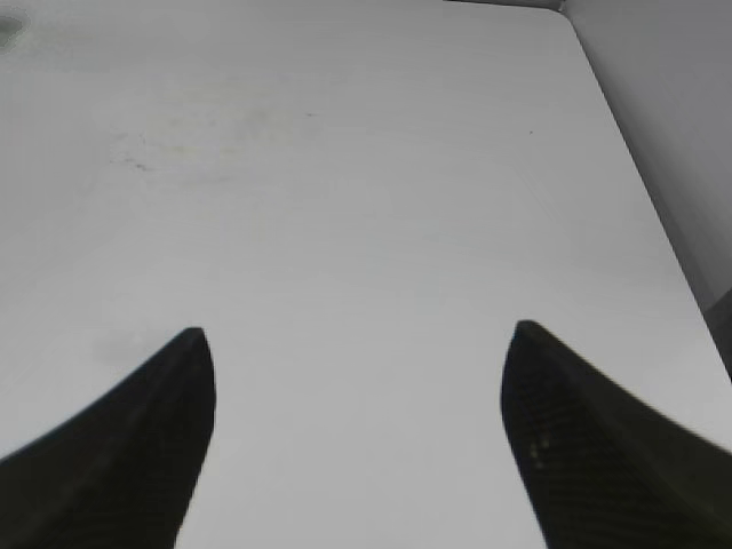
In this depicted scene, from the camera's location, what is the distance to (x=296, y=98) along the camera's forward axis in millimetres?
494

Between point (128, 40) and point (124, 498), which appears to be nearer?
point (124, 498)

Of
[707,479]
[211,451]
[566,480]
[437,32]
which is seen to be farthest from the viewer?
[437,32]

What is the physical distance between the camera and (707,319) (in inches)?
16.96

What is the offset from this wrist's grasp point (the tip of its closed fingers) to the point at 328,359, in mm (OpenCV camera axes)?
(-23, 39, 221)

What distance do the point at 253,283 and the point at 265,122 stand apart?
16.4cm

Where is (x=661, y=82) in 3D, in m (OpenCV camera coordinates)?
(0.254, -0.148, 0.490)

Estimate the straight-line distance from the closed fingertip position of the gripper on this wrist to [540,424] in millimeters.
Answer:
38

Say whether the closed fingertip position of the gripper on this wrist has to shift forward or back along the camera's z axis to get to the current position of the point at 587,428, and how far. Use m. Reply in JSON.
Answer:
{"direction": "back", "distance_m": 0.035}

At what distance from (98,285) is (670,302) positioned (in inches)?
15.03

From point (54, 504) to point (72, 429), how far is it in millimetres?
19

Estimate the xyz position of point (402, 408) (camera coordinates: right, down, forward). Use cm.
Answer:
(2.0, 9.0, 32.7)

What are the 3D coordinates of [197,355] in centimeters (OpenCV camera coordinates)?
(-3.3, 1.9, 10.7)

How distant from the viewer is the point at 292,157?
0.449m

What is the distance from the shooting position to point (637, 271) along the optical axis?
40.5 cm

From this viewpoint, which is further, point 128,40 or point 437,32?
point 437,32

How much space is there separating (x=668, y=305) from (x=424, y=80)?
286 millimetres

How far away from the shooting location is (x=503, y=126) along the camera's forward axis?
0.494m

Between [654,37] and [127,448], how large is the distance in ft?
1.817

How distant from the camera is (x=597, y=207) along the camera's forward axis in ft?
1.450

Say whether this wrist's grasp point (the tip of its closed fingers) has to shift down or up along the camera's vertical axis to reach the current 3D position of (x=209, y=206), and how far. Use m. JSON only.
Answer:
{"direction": "up", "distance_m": 0.060}

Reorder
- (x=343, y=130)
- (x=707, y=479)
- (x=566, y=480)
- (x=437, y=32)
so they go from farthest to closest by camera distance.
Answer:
(x=437, y=32) > (x=343, y=130) > (x=566, y=480) > (x=707, y=479)

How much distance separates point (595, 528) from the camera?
0.083 m

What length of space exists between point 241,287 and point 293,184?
0.101 metres

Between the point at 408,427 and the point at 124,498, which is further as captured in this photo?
the point at 408,427

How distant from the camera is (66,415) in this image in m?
0.308

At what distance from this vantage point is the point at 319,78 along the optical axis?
51.6cm
